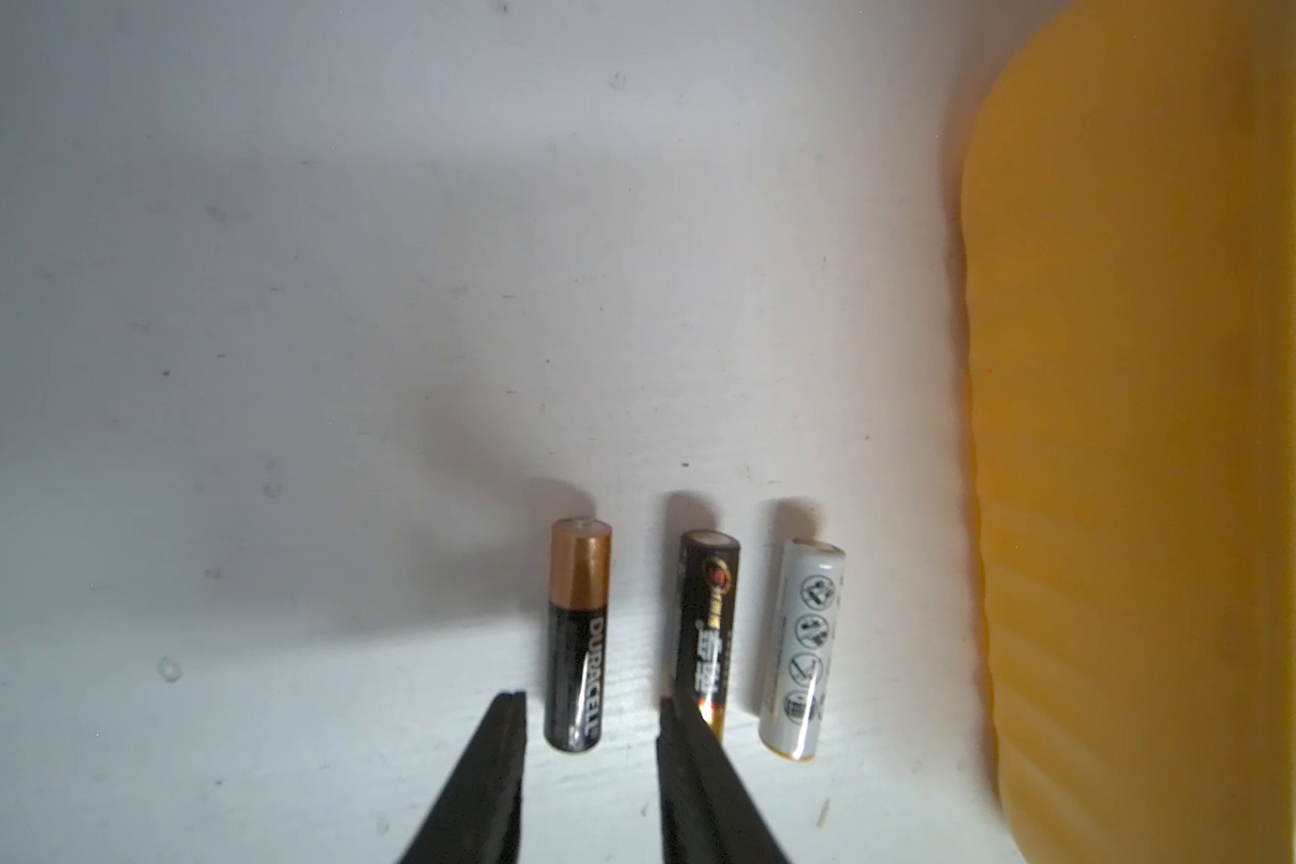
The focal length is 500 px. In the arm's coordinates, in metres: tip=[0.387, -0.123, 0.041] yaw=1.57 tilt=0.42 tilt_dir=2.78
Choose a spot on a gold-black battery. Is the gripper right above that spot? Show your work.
Gold-black battery: pixel (708, 564)
Spot straight below the gripper: (585, 666)
Gap right in the picture ≈ 0.028 m
Gap up in the picture ≈ 0.021 m
Picture right, in the arm's axes = (cos(yaw), sin(yaw)) = (cos(1.57), sin(1.57)) = (0.001, 1.000)
Picture up, in the arm's axes = (-sin(yaw), cos(yaw)) = (-1.000, 0.001)
Move = gap right × picture right + gap up × picture up = 0.028 × (0.001, 1.000) + 0.021 × (-1.000, 0.001) = (-0.021, 0.028) m
Target = tip + move = (0.387, -0.123) + (-0.021, 0.028) = (0.366, -0.095) m
Length of the move = √((-0.021)² + 0.028²) = 0.035 m
Lined up (within 0.02 m)? 0.035 ≥ 0.02, so no
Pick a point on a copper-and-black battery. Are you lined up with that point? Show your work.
Copper-and-black battery: pixel (581, 543)
Spot straight below the gripper: (585, 666)
Gap right in the picture ≈ -0.001 m
Gap up in the picture ≈ 0.027 m
Picture right, in the arm's axes = (cos(yaw), sin(yaw)) = (cos(1.57), sin(1.57)) = (0.001, 1.000)
Picture up, in the arm's axes = (-sin(yaw), cos(yaw)) = (-1.000, 0.001)
Move = gap right × picture right + gap up × picture up = -0.001 × (0.001, 1.000) + 0.027 × (-1.000, 0.001) = (-0.027, -0.001) m
Target = tip + move = (0.387, -0.123) + (-0.027, -0.001) = (0.360, -0.124) m
Length of the move = √((-0.027)² + (-0.001)²) = 0.027 m
Lined up (within 0.02 m)? 0.027 ≥ 0.02, so no
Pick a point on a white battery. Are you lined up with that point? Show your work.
White battery: pixel (811, 567)
Spot straight below the gripper: (585, 666)
Gap right in the picture ≈ 0.054 m
Gap up in the picture ≈ 0.019 m
Picture right, in the arm's axes = (cos(yaw), sin(yaw)) = (cos(1.57), sin(1.57)) = (0.001, 1.000)
Picture up, in the arm's axes = (-sin(yaw), cos(yaw)) = (-1.000, 0.001)
Move = gap right × picture right + gap up × picture up = 0.054 × (0.001, 1.000) + 0.019 × (-1.000, 0.001) = (-0.019, 0.054) m
Target = tip + move = (0.387, -0.123) + (-0.019, 0.054) = (0.368, -0.069) m
Length of the move = √((-0.019)² + 0.054²) = 0.057 m
Lined up (within 0.02 m)? 0.057 ≥ 0.02, so no
